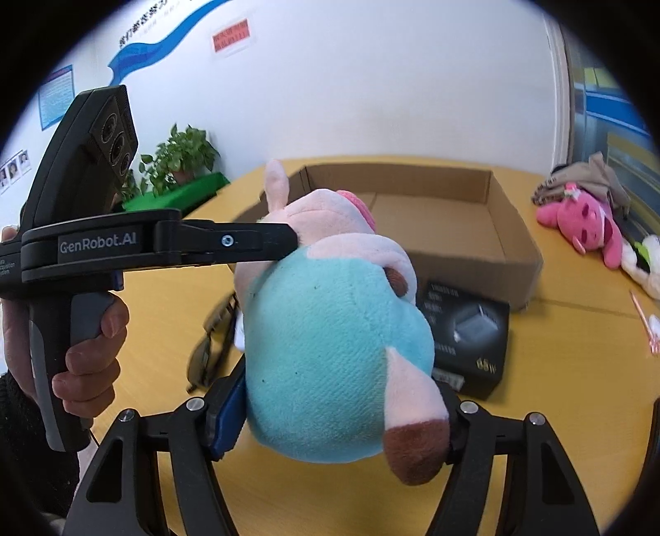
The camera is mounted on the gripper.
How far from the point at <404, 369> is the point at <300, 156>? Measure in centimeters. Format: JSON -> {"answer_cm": 117.6}
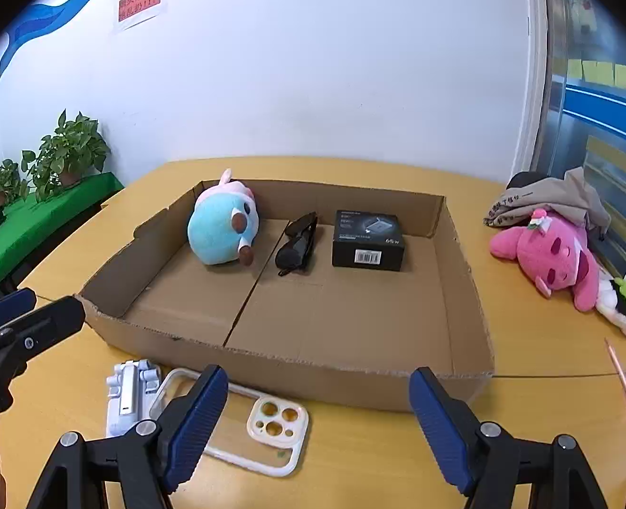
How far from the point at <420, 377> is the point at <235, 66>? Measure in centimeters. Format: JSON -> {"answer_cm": 103.4}
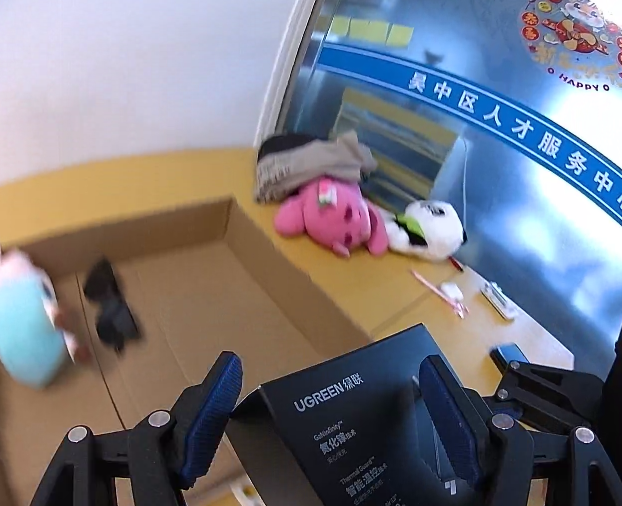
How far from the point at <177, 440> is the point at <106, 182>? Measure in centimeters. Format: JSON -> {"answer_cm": 73.0}
